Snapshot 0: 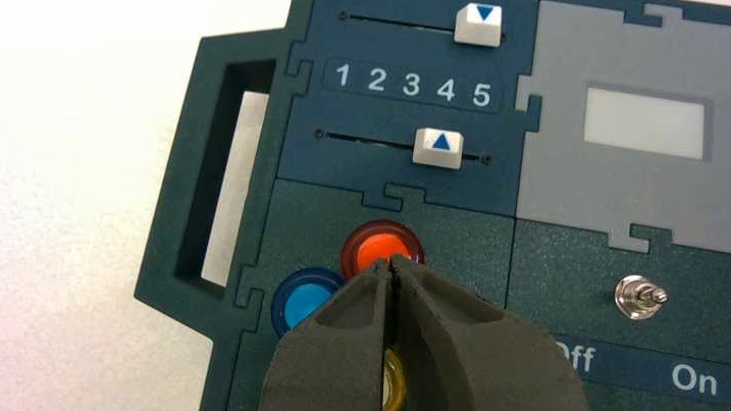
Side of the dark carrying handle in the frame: left.
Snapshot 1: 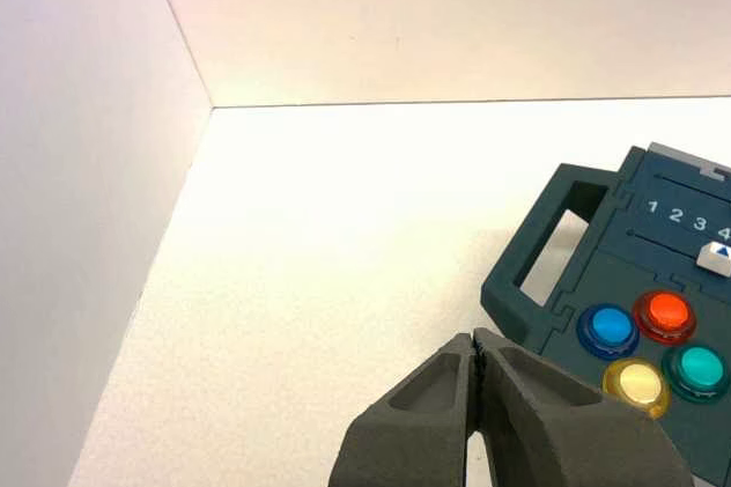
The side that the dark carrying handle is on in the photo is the right.
